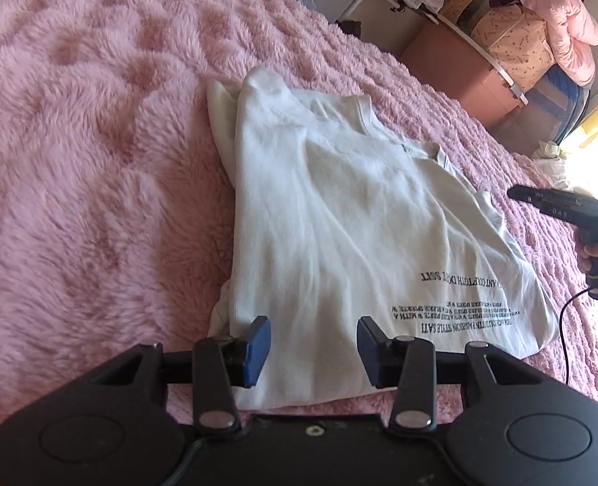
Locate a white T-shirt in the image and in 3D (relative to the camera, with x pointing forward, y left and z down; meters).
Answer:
(352,228), at (0.241, -0.039, -0.010)

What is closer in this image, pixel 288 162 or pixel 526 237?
pixel 288 162

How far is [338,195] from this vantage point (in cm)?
25.1

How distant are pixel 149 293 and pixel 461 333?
247 mm

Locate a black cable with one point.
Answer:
(561, 332)

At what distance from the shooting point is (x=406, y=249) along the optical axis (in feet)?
0.869

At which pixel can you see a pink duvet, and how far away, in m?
(540, 8), 0.828 m

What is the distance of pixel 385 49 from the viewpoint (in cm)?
155.4

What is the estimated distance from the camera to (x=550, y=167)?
47.38 inches

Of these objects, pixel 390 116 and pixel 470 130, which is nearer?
pixel 390 116

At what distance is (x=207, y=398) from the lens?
6.6cm

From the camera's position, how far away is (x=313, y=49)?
44.7cm

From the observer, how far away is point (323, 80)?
0.400 m

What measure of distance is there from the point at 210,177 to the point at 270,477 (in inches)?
7.79

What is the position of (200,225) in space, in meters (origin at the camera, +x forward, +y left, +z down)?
(0.194, 0.059, -0.010)

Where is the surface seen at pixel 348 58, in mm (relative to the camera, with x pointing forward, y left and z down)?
(558, -90, -349)

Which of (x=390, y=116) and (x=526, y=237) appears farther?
(x=526, y=237)

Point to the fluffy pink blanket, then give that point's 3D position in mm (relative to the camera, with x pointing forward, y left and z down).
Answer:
(83, 174), at (159, 123, -38)

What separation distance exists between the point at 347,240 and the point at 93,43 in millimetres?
257

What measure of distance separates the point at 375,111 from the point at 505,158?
836mm

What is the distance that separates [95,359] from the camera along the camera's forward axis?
0.121m
